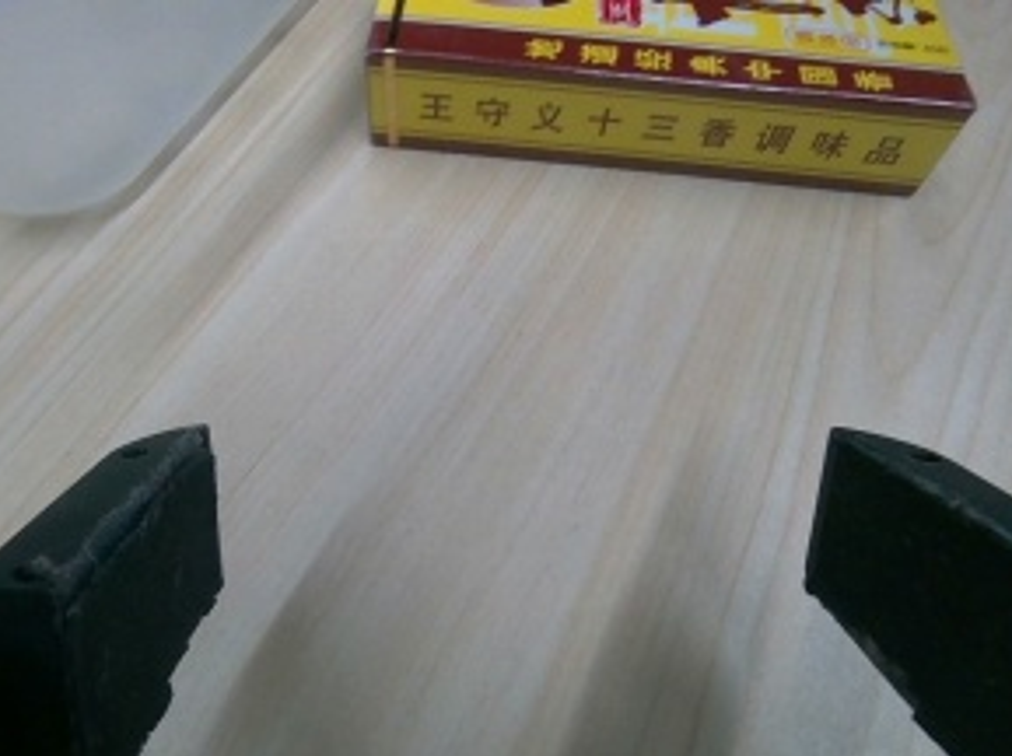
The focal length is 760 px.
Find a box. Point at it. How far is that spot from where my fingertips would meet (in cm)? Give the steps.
Where the fingertips would meet: pixel (513, 471), depth ≈ 11.4 cm
Box: pixel (810, 92), depth ≈ 14.7 cm
Forward = object depth − fingertip depth = 14.7 − 11.4 = 3.3 cm
Right of the fingertips ≈ 6.1 cm
Down from the fingertips ≈ -7.2 cm
Straight-line distance = √(forward² + right² + down²) = √(3.3² + 6.1² + (-7.2)²) = 10.0 cm
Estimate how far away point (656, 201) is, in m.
0.16
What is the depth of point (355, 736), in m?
0.11
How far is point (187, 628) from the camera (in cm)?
8.3
